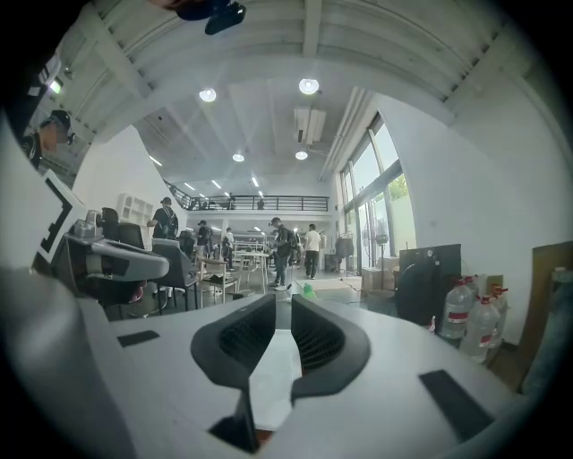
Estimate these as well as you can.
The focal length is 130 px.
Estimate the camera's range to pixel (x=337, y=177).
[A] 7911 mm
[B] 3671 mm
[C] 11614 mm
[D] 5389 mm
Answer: D
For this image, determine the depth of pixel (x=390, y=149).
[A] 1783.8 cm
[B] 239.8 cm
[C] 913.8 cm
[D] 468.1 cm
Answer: B
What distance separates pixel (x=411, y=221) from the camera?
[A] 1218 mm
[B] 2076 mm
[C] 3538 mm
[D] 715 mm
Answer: B
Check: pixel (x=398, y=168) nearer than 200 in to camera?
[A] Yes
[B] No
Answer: A
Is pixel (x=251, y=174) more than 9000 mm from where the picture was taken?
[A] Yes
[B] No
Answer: B
